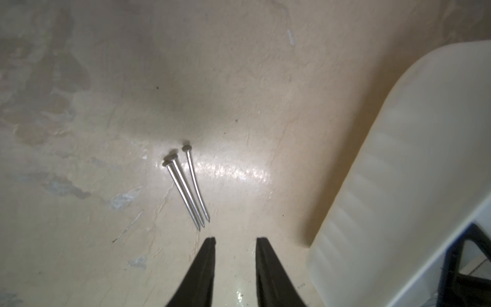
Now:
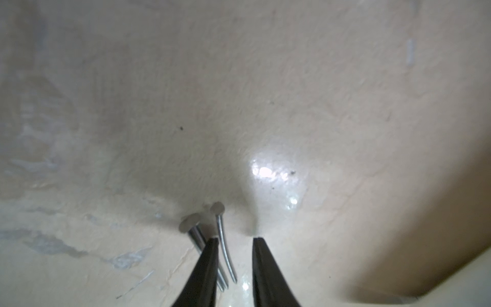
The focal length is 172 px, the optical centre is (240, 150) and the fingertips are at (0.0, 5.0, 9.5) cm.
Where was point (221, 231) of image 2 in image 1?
[192, 170]
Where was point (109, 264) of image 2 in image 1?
[107, 205]
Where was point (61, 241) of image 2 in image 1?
[70, 183]
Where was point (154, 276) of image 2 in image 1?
[143, 217]
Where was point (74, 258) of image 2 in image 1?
[80, 199]
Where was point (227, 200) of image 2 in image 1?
[194, 143]
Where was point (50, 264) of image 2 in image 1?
[60, 206]
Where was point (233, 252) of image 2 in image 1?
[203, 190]
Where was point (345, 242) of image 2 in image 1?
[287, 180]
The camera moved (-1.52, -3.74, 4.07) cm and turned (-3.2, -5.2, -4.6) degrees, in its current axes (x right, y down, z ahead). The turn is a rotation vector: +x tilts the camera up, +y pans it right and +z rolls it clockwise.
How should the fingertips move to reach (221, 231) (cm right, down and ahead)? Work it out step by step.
In image 1: (192, 170)
Lens distortion: small
With the camera's turn undone = (192, 170) rotated by (3.2, 5.2, 4.6) degrees = (208, 157)
Disparity in y = 157 - 231 = -74 px
Pixels from centre = 157 - 150 = 7 px
Depth = (focal length × move down - pixels from centre × move ahead) / disparity = (172 × (-3.74) - 7 × 4.07) / (-74) = (-643.28 - 28.49) / (-74) = -671.77 / (-74) = 9.1 cm
Right of the camera ≈ -1.0 cm
Down from the camera ≈ 4.0 cm
Offset = (right, down, depth) - fingertips = (-1.0, 4.0, 9.1) - (0.0, 5.0, 9.5) = (-1.0, -1.0, -0.4) cm
Between the fingers? maybe
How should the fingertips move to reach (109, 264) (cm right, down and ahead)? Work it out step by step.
In image 1: (107, 205)
Lens distortion: small
With the camera's turn undone = (107, 205) rotated by (3.2, 5.2, 4.6) degrees = (129, 182)
Disparity in y = 182 - 264 = -82 px
Pixels from centre = 182 - 150 = 32 px
Depth = (focal length × move down - pixels from centre × move ahead) / disparity = (172 × (-3.74) - 32 × 4.07) / (-82) = (-643.28 - 130.24) / (-82) = -773.52 / (-82) = 9.4 cm
Right of the camera ≈ -7.2 cm
Down from the camera ≈ 5.9 cm
Offset = (right, down, depth) - fingertips = (-7.2, 5.9, 9.4) - (0.0, 5.0, 9.5) = (-7.2, 0.9, -0.1) cm
Between the fingers? no
